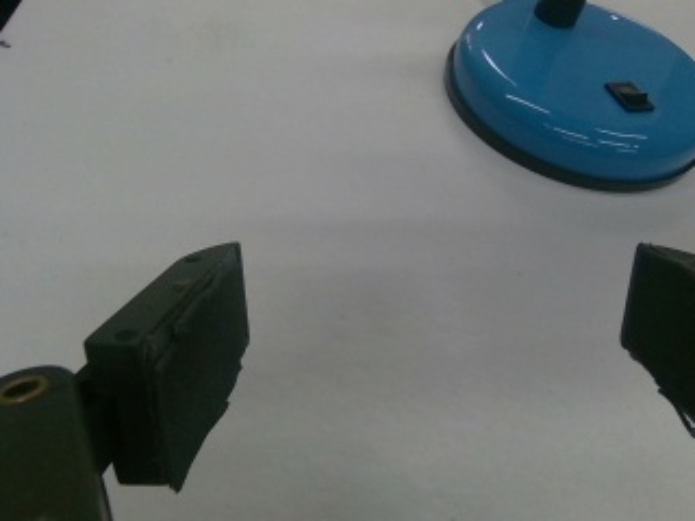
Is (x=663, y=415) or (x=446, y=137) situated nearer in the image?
(x=663, y=415)

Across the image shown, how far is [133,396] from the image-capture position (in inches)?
2.62

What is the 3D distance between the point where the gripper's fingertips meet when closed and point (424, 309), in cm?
6.1

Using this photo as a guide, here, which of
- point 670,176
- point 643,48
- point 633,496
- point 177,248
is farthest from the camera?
point 643,48

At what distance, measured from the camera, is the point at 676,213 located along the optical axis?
20.6 centimetres

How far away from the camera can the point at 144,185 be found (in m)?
0.20

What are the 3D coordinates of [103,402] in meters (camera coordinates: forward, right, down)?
(0.067, -0.033, 0.019)

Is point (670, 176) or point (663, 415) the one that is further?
point (670, 176)

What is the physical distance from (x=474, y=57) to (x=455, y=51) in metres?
0.02

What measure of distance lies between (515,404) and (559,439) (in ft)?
0.05

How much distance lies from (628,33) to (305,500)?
11.20 inches

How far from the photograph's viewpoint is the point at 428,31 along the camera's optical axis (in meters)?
0.28

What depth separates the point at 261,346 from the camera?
15.7 centimetres

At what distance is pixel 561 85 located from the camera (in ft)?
0.71

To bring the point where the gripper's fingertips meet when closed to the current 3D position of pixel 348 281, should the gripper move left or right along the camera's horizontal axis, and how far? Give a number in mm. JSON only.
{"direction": "left", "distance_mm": 19}

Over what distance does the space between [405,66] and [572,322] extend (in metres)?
0.17

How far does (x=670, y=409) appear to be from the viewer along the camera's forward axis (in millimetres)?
151

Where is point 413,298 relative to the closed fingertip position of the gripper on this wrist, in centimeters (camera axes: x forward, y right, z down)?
(6.1, 0.5, 1.2)

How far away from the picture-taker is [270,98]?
23.3 cm

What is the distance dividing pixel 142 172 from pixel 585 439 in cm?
19.2

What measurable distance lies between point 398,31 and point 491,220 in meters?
0.15

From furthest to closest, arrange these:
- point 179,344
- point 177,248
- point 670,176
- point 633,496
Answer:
point 670,176 > point 177,248 > point 633,496 > point 179,344

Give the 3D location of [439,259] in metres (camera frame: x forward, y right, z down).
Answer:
(0.182, 0.036, 0.000)

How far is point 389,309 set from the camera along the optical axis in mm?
168

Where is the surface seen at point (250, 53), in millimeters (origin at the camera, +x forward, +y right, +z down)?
(254, -51, -110)

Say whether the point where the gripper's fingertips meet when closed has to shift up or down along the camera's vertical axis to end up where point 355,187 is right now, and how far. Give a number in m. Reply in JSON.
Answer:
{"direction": "up", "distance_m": 0.033}
